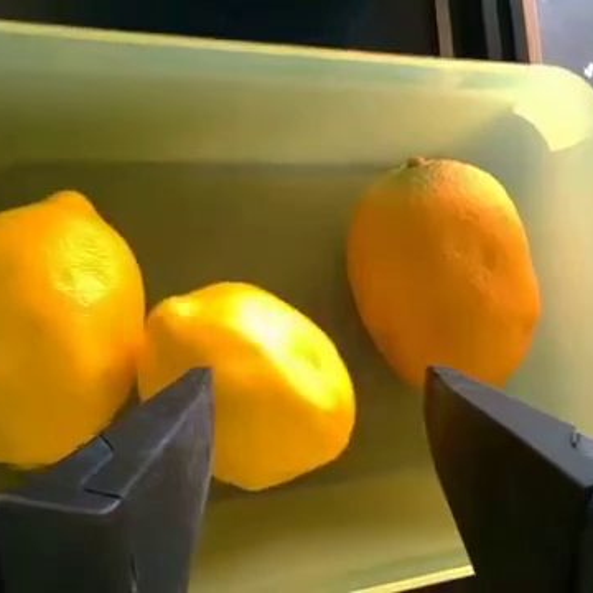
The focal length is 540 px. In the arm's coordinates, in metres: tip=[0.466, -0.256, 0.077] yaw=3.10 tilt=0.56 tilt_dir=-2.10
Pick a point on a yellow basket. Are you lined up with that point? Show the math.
Yellow basket: pixel (565, 116)
Where the gripper would land: (292, 385)
Gap right in the image ≈ 0.078 m
Gap up in the image ≈ 0.076 m
Image right, in the arm's axes = (cos(yaw), sin(yaw)) = (cos(3.10), sin(3.10)) = (-0.999, 0.042)
Image up, in the arm's axes = (-sin(yaw), cos(yaw)) = (-0.042, -0.999)
Move = gap right * image right + gap up * image up = 0.078 * (-0.999, 0.042) + 0.076 * (-0.042, -0.999) = (-0.081, -0.073) m
Target = tip + move = (0.466, -0.256) + (-0.081, -0.073) = (0.385, -0.329) m
Length of the move = sqrt((-0.081)^2 + (-0.073)^2) = 0.109 m
Lined up (within 0.02 m)? 0.109 >= 0.02, so no
